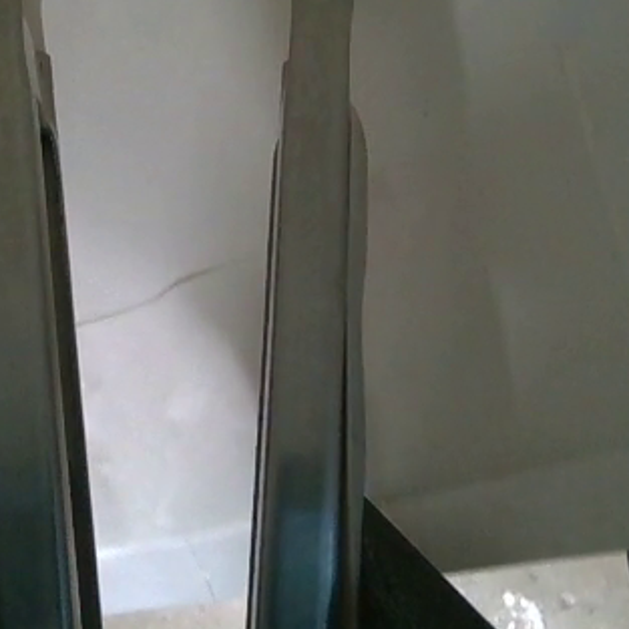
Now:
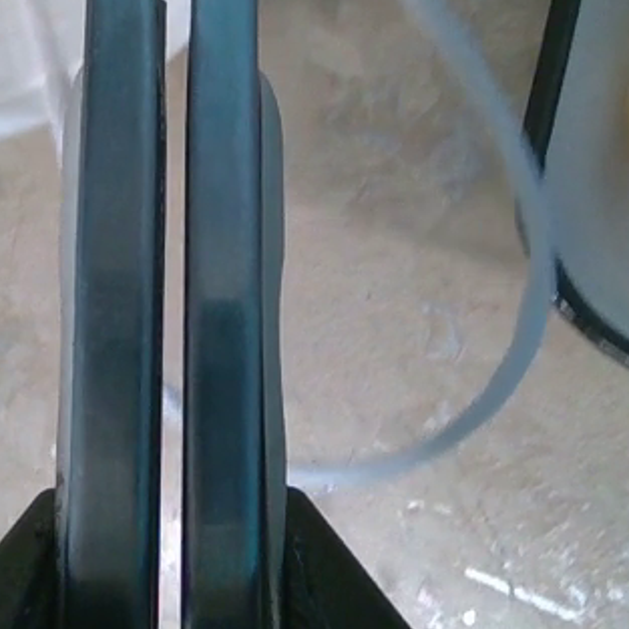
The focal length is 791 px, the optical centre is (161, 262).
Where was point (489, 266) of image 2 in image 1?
[583, 563]
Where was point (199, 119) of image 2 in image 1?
moved
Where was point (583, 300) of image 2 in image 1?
out of view
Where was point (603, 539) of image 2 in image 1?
out of view
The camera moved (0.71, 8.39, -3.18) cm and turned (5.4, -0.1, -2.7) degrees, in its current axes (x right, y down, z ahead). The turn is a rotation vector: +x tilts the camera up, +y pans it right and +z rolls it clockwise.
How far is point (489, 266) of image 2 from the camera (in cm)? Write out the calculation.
Match in image 1: (583, 563)
Lens distortion: small
With the camera's turn undone = (583, 563) rotated by (-5.4, 0.1, 2.7) degrees = (586, 673)
Disparity in y = 673 − 266 = 407 px
Pixels from centre = 673 − 262 = 411 px
Depth = (focal length × move down − pixels from centre × move ahead) / disparity = (791 × 8.39 − 411 × (-3.18)) / 407 = (6636.49 − (-1306.98)) / 407 = 7943.47 / 407 = 19.5 cm
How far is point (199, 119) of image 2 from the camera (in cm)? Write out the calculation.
Match in image 1: it moved, so can't triangulate
Estimated depth ≈ 8.1 cm
